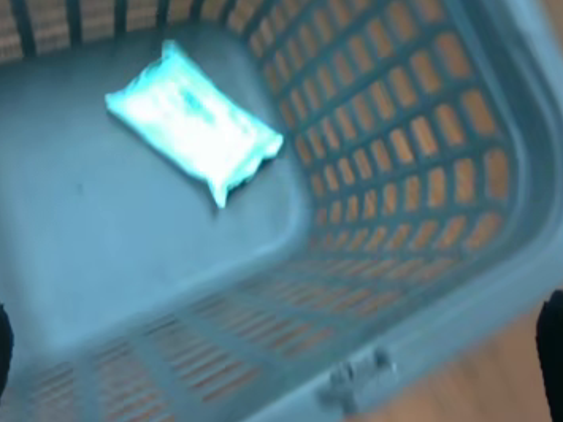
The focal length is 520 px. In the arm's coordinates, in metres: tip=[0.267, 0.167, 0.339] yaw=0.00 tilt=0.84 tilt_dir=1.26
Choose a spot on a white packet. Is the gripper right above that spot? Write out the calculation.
White packet: pixel (186, 118)
Going straight down, the gripper lands at: (132, 317)
Error right in the picture ~ 0.026 m
Error up in the picture ~ 0.154 m
Picture right, in the arm's axes = (cos(yaw), sin(yaw)) = (cos(0.00), sin(0.00)) = (1.000, 0.000)
Picture up, in the arm's axes = (-sin(yaw), cos(yaw)) = (0.000, 1.000)
Move = error right * picture right + error up * picture up = 0.026 * (1.000, 0.000) + 0.154 * (0.000, 1.000) = (0.026, 0.154) m
Target = tip + move = (0.267, 0.167) + (0.026, 0.154) = (0.293, 0.321) m
Length of the move = sqrt(0.026**2 + 0.154**2) = 0.156 m
Lined up (within 0.02 m)? 0.156 >= 0.02, so no
